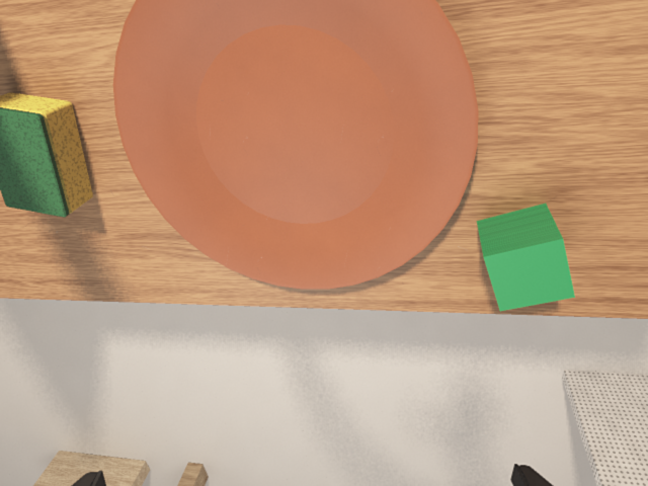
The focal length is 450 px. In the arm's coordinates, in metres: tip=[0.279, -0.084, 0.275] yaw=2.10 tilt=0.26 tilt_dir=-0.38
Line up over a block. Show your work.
Block: at (525, 257)
Where the gripper would land: (383, 141)
Error right in the picture ≈ 0.107 m
Error up in the picture ≈ -0.057 m
Picture right, in the arm's axes = (cos(yaw), sin(yaw)) = (cos(2.10), sin(2.10)) = (-0.505, 0.863)
Picture up, in the arm's axes = (-sin(yaw), cos(yaw)) = (-0.863, -0.505)
Move = error right × picture right + error up × picture up = 0.107 × (-0.505, 0.863) + (-0.057) × (-0.863, -0.505) = (-0.005, 0.121) m
Goal = tip + move = (0.279, -0.084) + (-0.005, 0.121) = (0.274, 0.037) m
Distance to move = √((-0.005)² + 0.121²) = 0.121 m
Lined up to begin with (within 0.02 m)? 0.121 ≥ 0.02, so no
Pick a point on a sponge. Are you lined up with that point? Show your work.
Sponge: at (42, 156)
Where the gripper would land: (383, 141)
Error right in the picture ≈ -0.264 m
Error up in the picture ≈ -0.021 m
Picture right, in the arm's axes = (cos(yaw), sin(yaw)) = (cos(2.10), sin(2.10)) = (-0.505, 0.863)
Picture up, in the arm's axes = (-sin(yaw), cos(yaw)) = (-0.863, -0.505)
Move = error right × picture right + error up × picture up = -0.264 × (-0.505, 0.863) + (-0.021) × (-0.863, -0.505) = (0.151, -0.217) m
Goal = tip + move = (0.279, -0.084) + (0.151, -0.217) = (0.430, -0.301) m
Distance to move = √(0.151² + (-0.217)²) = 0.264 m
Lined up (within 0.02 m)? 0.264 ≥ 0.02, so no
